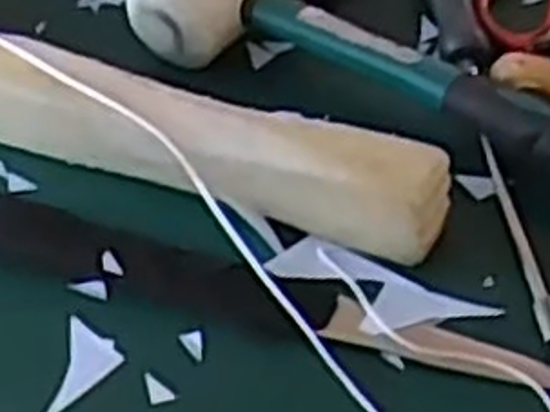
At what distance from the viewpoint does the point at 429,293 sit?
0.438m

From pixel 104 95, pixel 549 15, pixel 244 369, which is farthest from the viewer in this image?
pixel 549 15

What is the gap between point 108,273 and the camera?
1.471 ft

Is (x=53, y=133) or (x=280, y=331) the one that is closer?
(x=280, y=331)

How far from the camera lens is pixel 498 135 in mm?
466

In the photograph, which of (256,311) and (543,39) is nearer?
(256,311)

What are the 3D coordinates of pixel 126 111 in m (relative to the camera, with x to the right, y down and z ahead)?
(-0.056, -0.036, 0.468)

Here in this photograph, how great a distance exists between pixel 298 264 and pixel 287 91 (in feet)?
0.472

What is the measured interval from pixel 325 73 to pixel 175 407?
0.201 metres

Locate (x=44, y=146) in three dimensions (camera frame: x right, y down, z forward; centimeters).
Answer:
(-9.2, -2.4, 49.5)

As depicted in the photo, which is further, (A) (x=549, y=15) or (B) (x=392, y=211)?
(A) (x=549, y=15)

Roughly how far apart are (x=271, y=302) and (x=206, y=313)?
25 mm

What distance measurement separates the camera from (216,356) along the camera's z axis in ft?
1.404

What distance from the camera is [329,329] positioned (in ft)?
1.406

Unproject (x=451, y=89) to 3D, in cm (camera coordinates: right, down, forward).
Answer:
(6.9, -4.6, 47.5)

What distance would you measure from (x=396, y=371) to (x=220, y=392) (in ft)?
0.201

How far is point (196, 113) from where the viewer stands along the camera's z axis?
465 mm

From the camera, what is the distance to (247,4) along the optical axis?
0.523 meters

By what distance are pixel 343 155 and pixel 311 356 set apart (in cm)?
7.3

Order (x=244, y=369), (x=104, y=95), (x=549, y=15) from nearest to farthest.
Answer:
(x=244, y=369) → (x=104, y=95) → (x=549, y=15)

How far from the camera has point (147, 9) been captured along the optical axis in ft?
1.701

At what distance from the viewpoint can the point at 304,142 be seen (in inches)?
17.33
